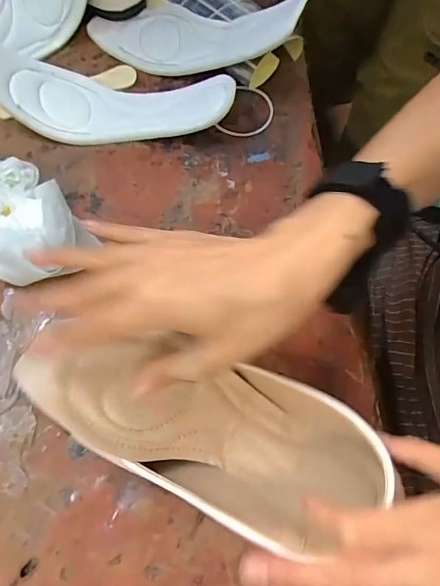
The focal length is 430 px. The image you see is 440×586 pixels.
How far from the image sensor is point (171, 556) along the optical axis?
277 millimetres

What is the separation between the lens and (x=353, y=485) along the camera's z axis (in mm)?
275

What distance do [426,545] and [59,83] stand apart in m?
0.470

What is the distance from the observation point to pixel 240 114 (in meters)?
0.417

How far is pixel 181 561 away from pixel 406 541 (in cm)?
14.1

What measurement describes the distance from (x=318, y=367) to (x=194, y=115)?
25.1cm

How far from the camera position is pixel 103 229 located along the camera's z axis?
10.76 inches

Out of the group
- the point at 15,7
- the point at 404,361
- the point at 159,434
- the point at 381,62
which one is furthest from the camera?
the point at 381,62

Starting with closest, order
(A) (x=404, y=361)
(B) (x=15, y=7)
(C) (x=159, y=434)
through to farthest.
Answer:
(C) (x=159, y=434) < (A) (x=404, y=361) < (B) (x=15, y=7)

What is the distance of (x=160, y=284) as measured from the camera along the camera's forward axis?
0.692ft

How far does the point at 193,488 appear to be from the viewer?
10.80 inches

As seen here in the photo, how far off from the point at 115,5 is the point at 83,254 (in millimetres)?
349

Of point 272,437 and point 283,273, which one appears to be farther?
point 272,437

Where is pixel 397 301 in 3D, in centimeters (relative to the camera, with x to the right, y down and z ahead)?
(16.5, 0.7, 39.8)

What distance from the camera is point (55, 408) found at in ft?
0.821

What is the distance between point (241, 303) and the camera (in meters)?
0.211

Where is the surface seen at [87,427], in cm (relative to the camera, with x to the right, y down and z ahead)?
(-7.8, 7.9, 25.4)

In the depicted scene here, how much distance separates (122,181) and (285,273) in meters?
0.227

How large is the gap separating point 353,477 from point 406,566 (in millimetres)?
69

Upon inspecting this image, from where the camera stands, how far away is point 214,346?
21.9 cm

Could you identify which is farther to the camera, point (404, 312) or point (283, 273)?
point (404, 312)

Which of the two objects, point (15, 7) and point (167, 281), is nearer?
point (167, 281)

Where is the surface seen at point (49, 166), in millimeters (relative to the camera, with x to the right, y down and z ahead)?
(-159, -118, 395)
